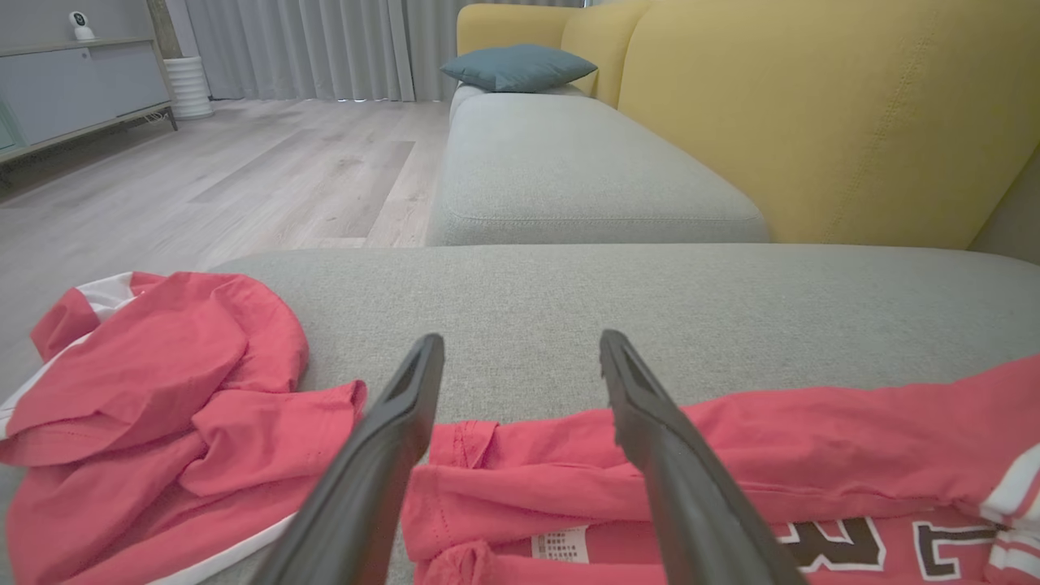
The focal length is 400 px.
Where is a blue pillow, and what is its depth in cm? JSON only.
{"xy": [521, 67], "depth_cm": 150.1}
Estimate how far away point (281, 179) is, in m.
1.657
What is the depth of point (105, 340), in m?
0.240
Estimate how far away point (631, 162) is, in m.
0.739
